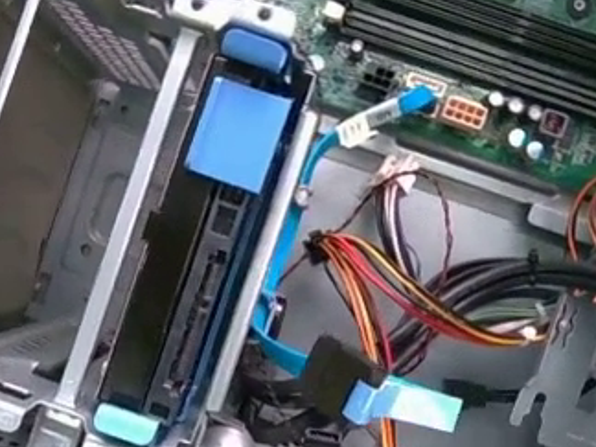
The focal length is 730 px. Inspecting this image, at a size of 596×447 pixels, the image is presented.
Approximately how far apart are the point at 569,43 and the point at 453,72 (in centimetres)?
5.3

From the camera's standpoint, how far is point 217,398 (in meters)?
0.201

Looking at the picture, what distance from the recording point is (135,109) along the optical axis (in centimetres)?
34.7

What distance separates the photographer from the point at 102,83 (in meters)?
0.341

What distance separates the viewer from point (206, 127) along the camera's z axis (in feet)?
0.632

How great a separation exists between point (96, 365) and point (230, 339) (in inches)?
1.48

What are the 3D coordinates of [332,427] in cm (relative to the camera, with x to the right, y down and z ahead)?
(1.3, 8.0, 28.2)

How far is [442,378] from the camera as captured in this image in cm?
34.7

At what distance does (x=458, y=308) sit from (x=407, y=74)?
110mm

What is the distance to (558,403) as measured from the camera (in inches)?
11.48

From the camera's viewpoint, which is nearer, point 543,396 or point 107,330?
point 107,330

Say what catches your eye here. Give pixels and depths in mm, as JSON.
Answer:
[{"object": "disk", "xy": [199, 258], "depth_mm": 196}]

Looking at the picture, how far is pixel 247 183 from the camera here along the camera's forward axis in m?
0.193

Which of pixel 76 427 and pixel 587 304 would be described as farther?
pixel 587 304

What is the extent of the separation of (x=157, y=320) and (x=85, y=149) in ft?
0.571

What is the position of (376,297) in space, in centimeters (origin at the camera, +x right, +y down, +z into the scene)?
(3.1, 2.9, 28.9)

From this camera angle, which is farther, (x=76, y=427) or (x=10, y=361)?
(x=10, y=361)

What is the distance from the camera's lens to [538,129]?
33.4 cm
